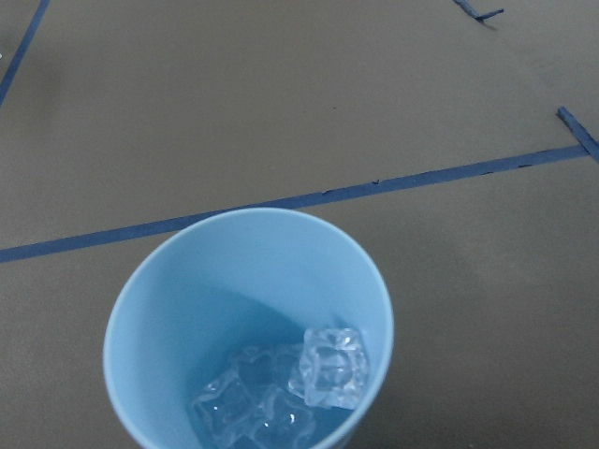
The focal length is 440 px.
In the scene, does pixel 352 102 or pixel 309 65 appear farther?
pixel 309 65

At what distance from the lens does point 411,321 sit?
0.204 meters

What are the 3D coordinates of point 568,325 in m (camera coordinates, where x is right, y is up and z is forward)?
(0.122, -0.045, 0.197)

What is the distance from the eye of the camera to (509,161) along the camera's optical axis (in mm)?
263

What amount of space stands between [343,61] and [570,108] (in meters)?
0.165

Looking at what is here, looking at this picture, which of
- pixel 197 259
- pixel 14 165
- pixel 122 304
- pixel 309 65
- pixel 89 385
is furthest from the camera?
pixel 309 65

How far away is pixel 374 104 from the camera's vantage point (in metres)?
0.307

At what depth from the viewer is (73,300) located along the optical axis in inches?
8.91

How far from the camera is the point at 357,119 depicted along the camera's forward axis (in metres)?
0.299

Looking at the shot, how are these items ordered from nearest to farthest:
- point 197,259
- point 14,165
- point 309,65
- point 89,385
point 197,259, point 89,385, point 14,165, point 309,65

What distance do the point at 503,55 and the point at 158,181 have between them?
0.272 metres

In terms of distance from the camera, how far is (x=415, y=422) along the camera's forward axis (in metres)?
0.177

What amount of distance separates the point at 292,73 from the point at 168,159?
0.121 meters

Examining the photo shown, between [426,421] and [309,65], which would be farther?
[309,65]

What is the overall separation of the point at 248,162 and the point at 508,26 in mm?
252

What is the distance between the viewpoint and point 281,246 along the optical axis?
15.9 cm

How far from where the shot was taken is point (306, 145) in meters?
0.286

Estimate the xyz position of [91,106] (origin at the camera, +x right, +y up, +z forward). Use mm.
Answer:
(-159, 92, 332)

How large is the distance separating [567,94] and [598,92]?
0.021m

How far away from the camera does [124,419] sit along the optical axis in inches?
4.56

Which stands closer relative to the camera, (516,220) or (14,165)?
(516,220)

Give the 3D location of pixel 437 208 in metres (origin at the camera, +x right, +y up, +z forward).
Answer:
(0.077, 0.011, 0.245)

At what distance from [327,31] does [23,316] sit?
0.310 meters
